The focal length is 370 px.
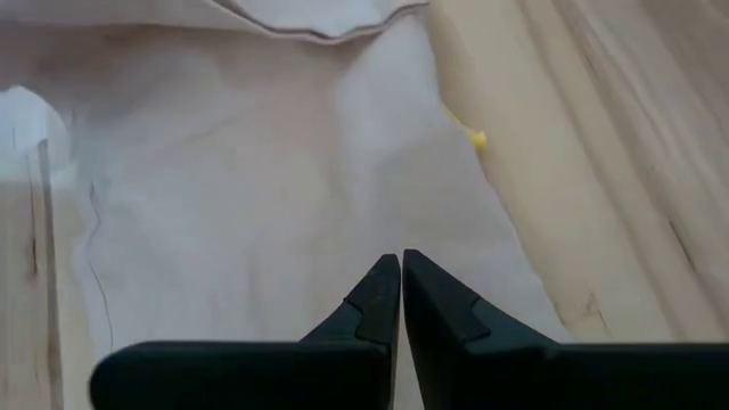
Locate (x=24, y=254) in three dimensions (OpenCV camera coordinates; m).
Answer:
(-0.227, 0.030, 0.242)

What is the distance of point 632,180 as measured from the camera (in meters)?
0.137

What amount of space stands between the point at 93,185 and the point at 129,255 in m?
0.058

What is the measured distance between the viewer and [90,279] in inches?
8.47

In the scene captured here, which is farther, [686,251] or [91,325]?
[91,325]

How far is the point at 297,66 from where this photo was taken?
0.191 meters

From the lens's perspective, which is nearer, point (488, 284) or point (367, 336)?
point (367, 336)

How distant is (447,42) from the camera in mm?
174

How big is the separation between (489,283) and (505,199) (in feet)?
0.114

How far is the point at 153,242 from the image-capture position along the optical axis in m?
0.204

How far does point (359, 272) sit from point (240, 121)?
0.106 metres

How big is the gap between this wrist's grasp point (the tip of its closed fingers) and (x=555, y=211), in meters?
0.074

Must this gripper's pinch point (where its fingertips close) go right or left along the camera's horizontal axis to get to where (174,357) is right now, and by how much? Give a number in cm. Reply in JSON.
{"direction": "left", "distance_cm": 2.8}

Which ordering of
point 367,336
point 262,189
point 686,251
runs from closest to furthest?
1. point 367,336
2. point 686,251
3. point 262,189

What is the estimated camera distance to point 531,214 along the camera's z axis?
0.146 meters

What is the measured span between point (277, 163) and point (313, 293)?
6.8 cm

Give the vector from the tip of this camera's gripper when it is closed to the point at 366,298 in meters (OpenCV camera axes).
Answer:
(-0.010, -0.001, -0.035)

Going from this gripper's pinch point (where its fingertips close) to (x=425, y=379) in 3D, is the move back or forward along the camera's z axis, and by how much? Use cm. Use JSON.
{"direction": "back", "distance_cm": 2.6}

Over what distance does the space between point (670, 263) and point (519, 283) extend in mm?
50

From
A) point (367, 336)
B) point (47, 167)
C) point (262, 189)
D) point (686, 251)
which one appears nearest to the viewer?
point (367, 336)

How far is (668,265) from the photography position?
0.128 meters

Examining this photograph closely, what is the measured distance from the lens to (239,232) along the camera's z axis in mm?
188

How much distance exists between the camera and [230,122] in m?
0.200

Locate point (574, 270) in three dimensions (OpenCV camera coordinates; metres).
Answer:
(0.077, 0.023, 0.137)

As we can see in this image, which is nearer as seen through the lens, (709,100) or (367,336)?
(367,336)

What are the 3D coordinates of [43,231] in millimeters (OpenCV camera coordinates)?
(-213, 15, 240)

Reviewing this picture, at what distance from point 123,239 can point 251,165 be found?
0.092 meters
